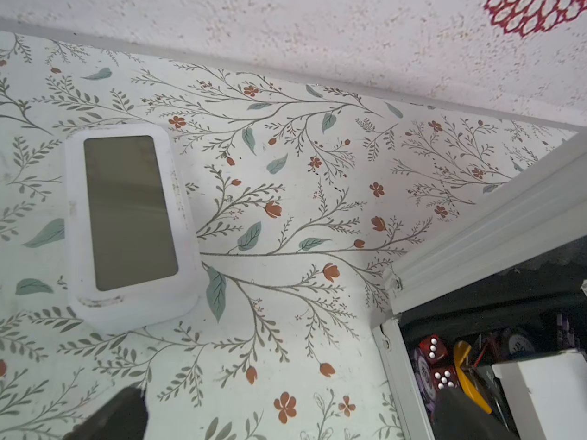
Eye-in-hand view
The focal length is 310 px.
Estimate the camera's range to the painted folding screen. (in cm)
Painted folding screen not found.
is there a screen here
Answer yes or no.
Yes.
